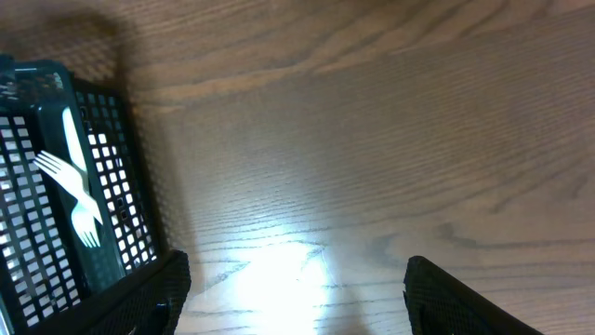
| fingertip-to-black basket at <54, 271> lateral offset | 258 mm to the left |
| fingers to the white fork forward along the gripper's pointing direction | 216 mm |
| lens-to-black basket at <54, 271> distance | 319 mm |
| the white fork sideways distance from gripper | 258 mm to the left |
